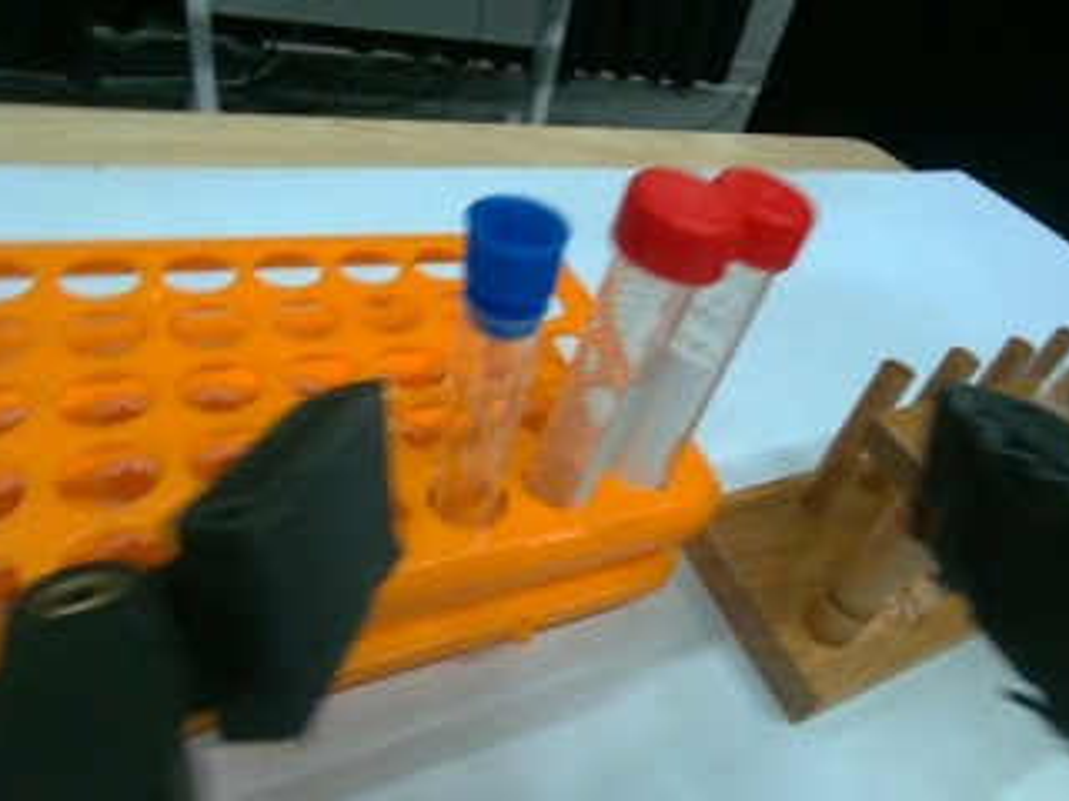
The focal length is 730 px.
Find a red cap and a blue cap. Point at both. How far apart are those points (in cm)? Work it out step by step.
Red cap: at (679, 218), depth ≈ 11.3 cm
Blue cap: at (516, 225), depth ≈ 11.4 cm
Gap across the image ≈ 2.6 cm
Depth gap = 11.4 − 11.3 = 0.1 cm
Distance = √(gap across the image² + depth gap²) = √(2.6² + 0.1²) = 2.6 cm
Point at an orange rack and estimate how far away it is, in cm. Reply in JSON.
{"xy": [95, 362], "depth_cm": 16.1}
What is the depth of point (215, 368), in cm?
17.0
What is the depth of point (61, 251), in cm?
18.2
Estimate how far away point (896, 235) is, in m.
0.466
